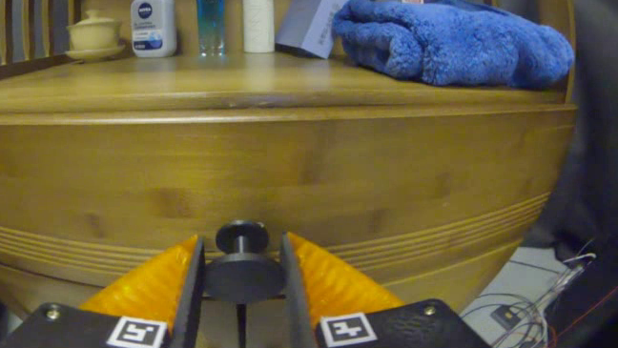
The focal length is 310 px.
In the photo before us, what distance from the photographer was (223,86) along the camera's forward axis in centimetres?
14.7

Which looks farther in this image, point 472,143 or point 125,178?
point 472,143

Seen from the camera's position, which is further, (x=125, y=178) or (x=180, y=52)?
(x=180, y=52)

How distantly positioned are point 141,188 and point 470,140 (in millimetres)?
176

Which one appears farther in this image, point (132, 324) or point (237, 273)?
point (237, 273)

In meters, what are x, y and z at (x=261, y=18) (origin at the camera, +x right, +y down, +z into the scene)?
(-0.055, -0.233, 0.360)

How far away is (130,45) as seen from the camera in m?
0.37

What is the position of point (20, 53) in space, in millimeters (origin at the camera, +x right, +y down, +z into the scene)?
(-334, -149, 221)

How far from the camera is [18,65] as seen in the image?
0.22m

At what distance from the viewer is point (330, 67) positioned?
236mm

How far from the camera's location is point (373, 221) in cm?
17.0

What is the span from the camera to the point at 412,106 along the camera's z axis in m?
0.15

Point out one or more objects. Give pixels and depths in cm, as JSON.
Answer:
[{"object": "small lidded cup", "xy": [94, 32], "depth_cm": 28.8}, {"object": "countertop", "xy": [198, 93], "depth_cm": 13.0}, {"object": "folded blue towel", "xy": [451, 42], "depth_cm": 15.3}]

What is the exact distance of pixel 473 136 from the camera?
161 mm

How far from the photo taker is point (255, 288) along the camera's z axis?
12.7 centimetres

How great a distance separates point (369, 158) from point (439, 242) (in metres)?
0.10

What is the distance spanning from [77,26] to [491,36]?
0.44m

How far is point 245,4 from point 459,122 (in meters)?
0.34
